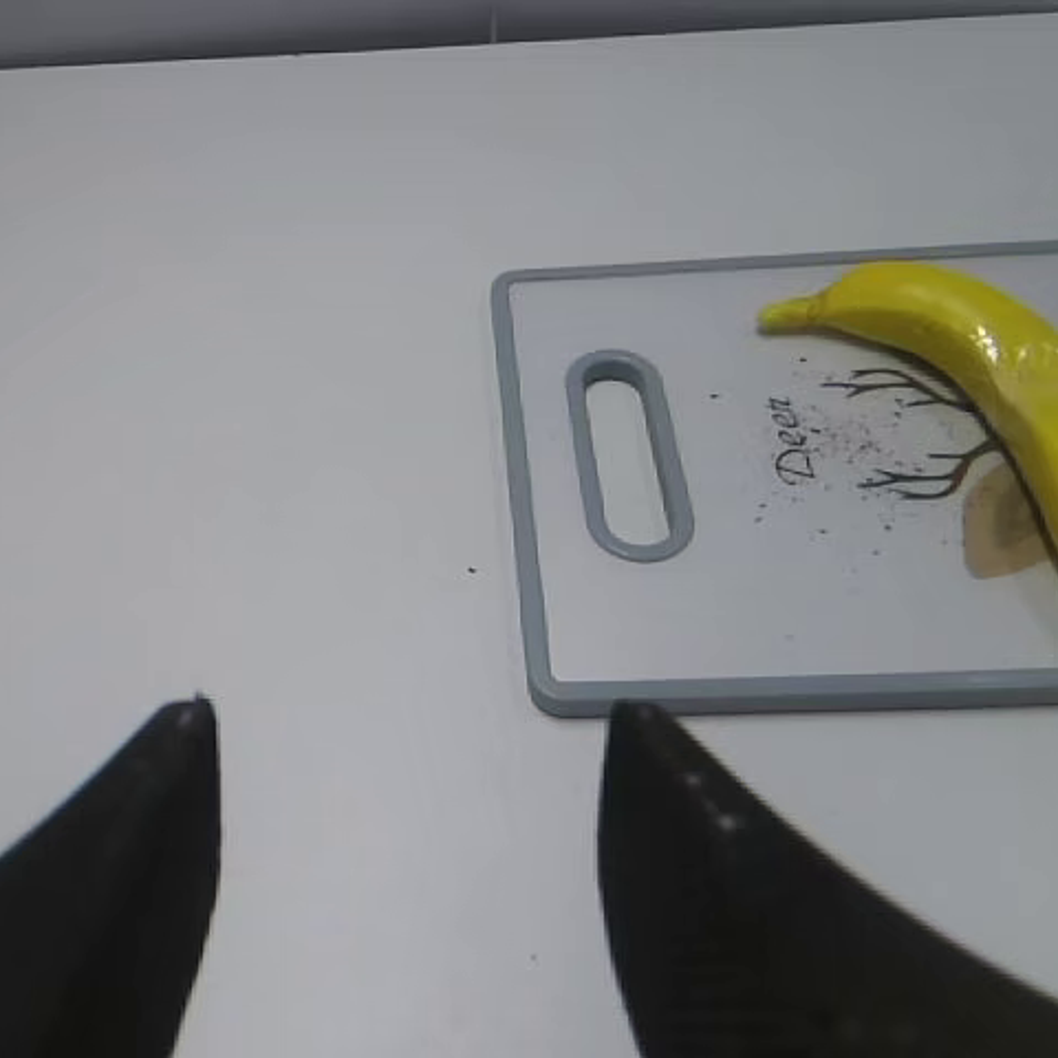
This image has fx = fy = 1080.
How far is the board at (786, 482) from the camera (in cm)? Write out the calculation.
Physical size ~ 18.8 cm
Edges: (510, 492), (1010, 475)
Size in the image = sqrt((1010 - 510)**2 + (492 - 475)**2) = 500 px
Depth = focal length * physical size / size in the image = 1080 * 18.8 / 500 = 40.6 cm
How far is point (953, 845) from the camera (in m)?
0.336
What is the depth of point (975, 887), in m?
0.327
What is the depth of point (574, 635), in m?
0.384
